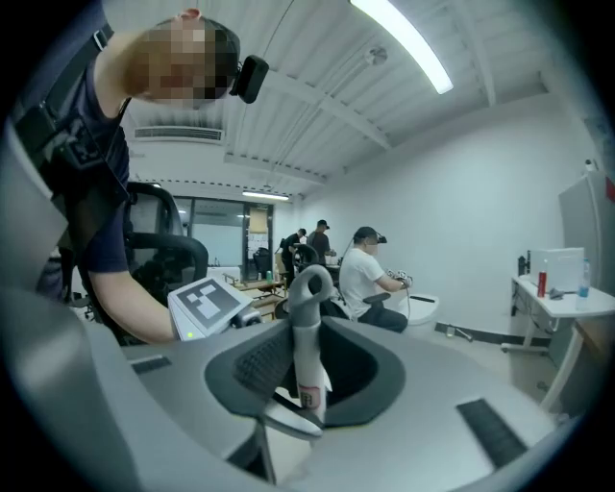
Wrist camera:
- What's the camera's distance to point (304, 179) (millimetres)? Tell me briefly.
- The depth of point (304, 179) is 3150 millimetres.
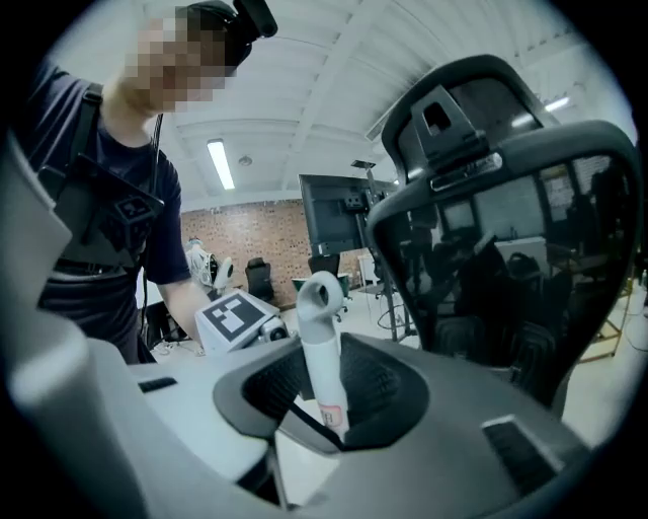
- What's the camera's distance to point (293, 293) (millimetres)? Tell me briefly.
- The depth of point (293, 293) is 3220 millimetres.
